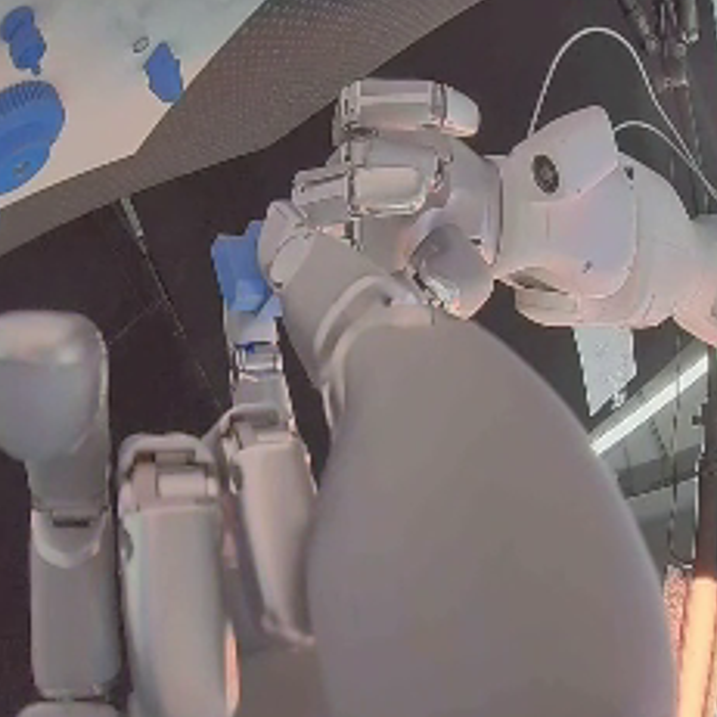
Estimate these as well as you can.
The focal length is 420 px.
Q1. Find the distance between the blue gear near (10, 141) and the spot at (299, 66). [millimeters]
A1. About 331 mm, straight-line.

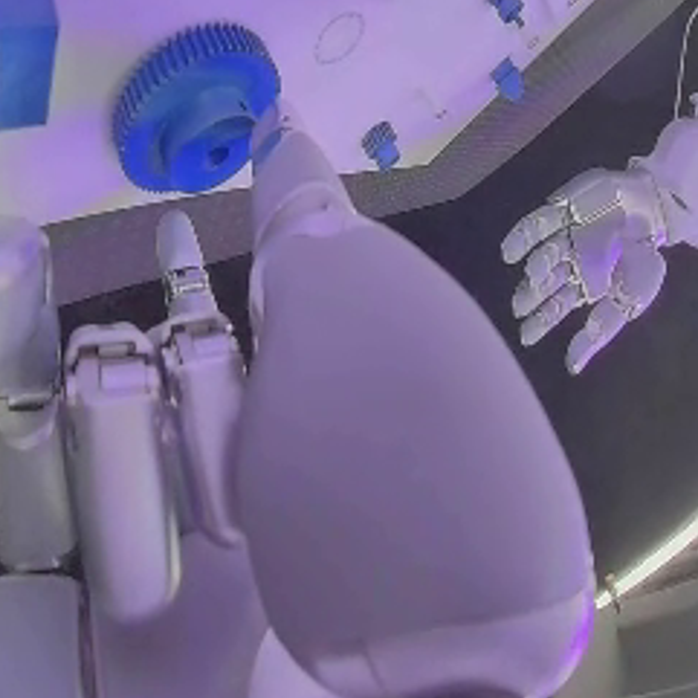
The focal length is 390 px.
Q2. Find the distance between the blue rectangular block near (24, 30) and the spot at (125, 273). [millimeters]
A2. About 182 mm, straight-line.

